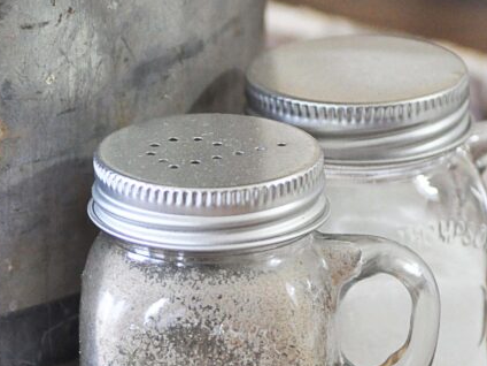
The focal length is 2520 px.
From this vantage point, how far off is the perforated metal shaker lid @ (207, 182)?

44.9 centimeters.

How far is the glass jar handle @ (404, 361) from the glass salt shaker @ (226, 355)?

4.5 centimeters.

